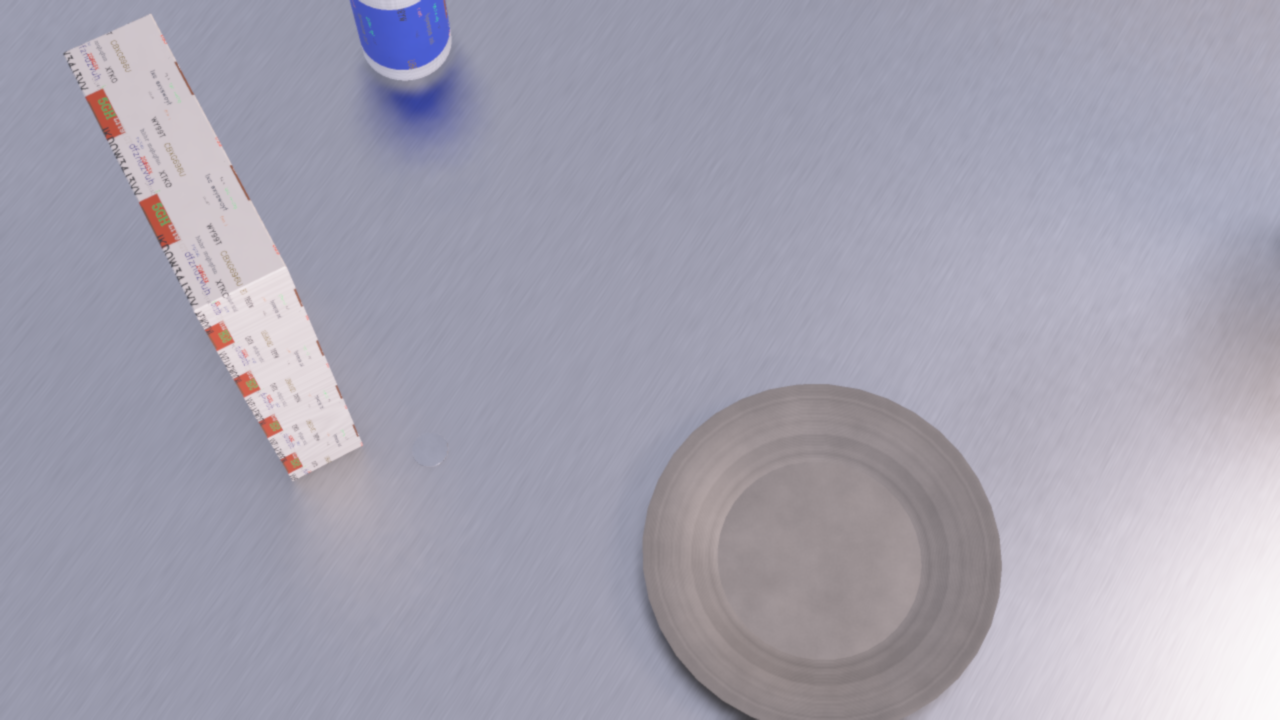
- How wide does the box at <215, 242> measure, in centimeters?
- 5.4cm
